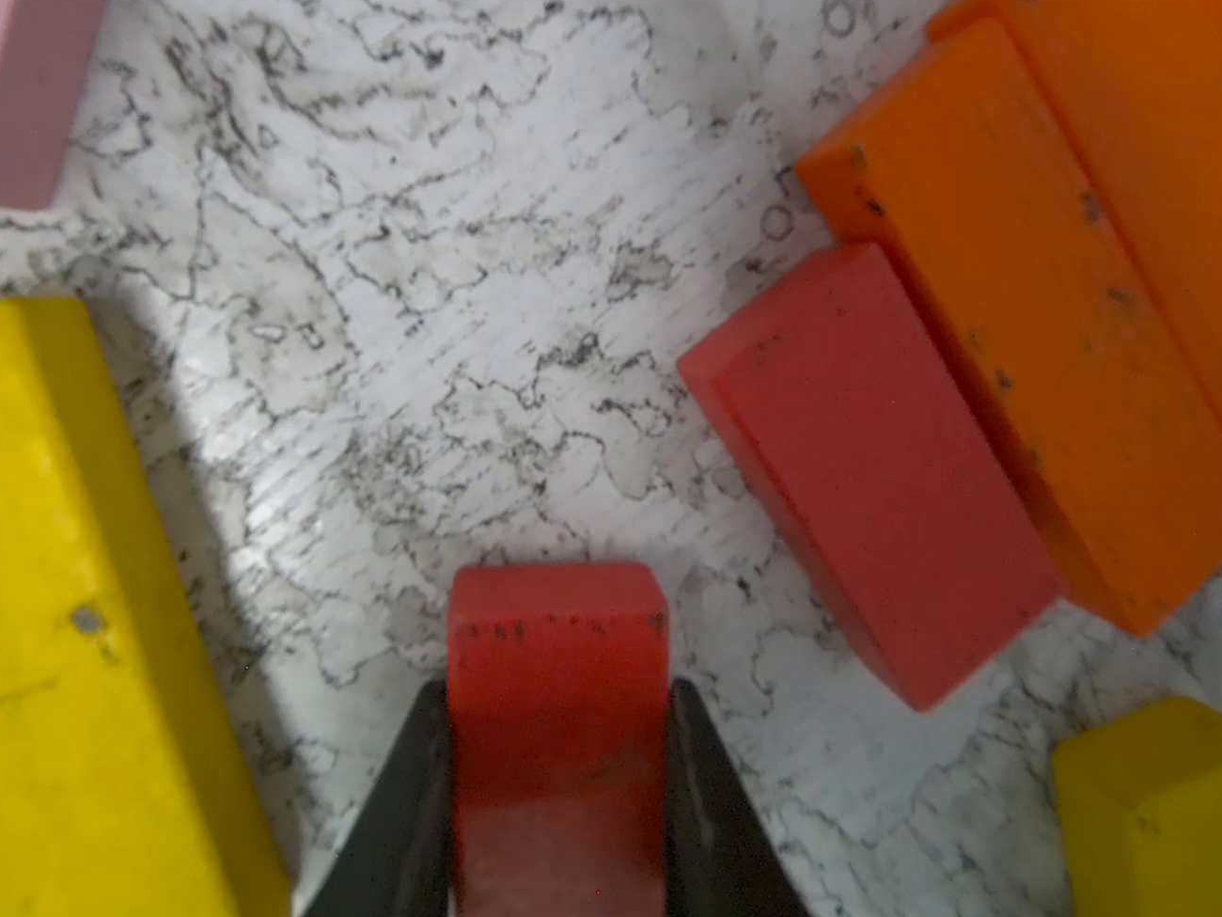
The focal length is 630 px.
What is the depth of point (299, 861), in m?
0.097
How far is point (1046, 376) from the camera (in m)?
0.092
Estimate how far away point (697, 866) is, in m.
0.069
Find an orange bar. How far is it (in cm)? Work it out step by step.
Pixel: (947, 175)
Edge pixels: (889, 85), (1205, 579)
Apparent size = √((1205 - 889)² + (579 - 85)²) = 586 px
Real size ≈ 8.9 cm
Distance from the camera = focal length · real size / apparent size = 630 · 8.9 / 586 = 9.6 cm
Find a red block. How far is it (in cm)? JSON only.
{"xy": [821, 382], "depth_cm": 8.6}
